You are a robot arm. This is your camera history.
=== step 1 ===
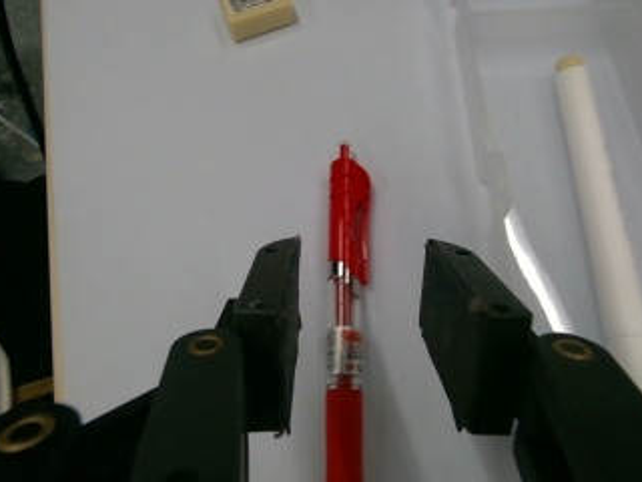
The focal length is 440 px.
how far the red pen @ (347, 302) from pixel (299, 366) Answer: 28 mm
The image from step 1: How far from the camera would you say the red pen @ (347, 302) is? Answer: 150 mm
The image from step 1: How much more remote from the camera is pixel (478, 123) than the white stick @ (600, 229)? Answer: 36 mm
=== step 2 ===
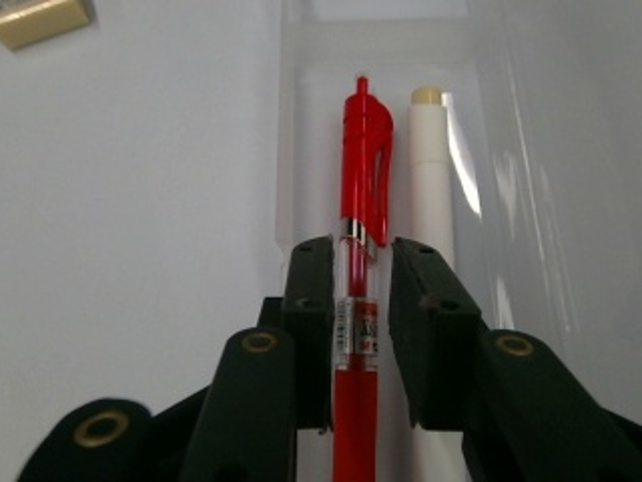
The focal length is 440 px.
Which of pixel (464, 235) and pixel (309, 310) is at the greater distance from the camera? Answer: Pixel (464, 235)
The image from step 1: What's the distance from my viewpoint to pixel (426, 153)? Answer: 181 mm
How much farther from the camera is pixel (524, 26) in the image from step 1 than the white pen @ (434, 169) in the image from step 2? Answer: 76 mm
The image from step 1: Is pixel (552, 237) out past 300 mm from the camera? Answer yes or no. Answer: No
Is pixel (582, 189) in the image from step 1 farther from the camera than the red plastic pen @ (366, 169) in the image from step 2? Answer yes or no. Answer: Yes
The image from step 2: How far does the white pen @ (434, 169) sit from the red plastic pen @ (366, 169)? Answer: 27 mm
